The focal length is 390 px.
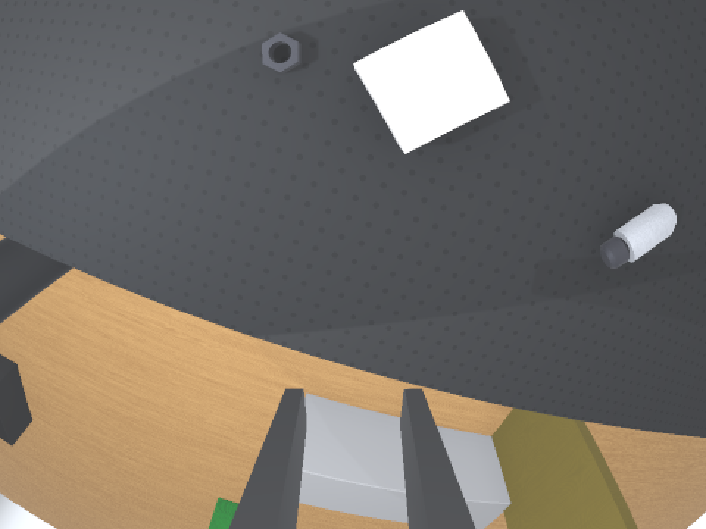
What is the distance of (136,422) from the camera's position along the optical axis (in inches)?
60.73

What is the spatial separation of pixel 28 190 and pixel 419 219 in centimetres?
24.1

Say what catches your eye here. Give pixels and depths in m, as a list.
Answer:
- plug (639,235): 0.168 m
- block (433,81): 0.139 m
- nut (274,46): 0.151 m

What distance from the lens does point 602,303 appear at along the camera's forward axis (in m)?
0.205

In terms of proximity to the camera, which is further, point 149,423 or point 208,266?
point 149,423

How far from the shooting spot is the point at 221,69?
6.26 inches

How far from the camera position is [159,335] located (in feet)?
4.324

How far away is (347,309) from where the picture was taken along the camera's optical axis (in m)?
0.209

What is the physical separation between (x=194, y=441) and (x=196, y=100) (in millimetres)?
1790

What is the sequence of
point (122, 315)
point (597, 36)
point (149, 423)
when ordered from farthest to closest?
point (149, 423) > point (122, 315) > point (597, 36)

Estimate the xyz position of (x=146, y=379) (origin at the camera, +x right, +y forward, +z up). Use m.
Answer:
(-0.868, 1.418, -0.488)

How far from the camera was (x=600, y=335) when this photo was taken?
0.703 feet

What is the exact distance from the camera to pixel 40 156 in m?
0.174

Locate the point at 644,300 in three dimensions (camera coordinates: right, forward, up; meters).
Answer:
(0.192, 0.203, -0.024)

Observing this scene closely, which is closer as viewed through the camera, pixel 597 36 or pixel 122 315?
pixel 597 36

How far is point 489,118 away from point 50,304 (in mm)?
1775

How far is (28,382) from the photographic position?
1.513m

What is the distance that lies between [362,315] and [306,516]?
2100 millimetres
